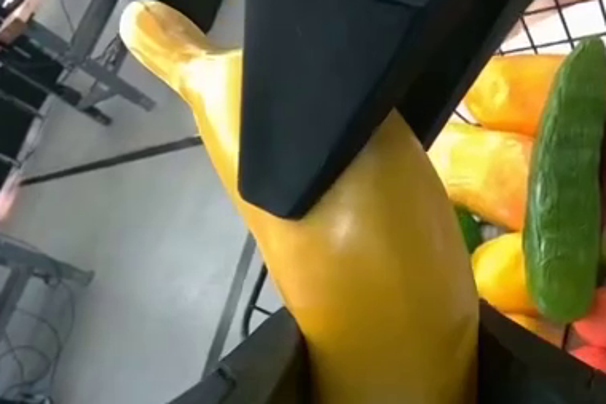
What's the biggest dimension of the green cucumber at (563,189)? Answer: 0.154 m
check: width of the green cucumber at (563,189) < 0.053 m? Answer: yes
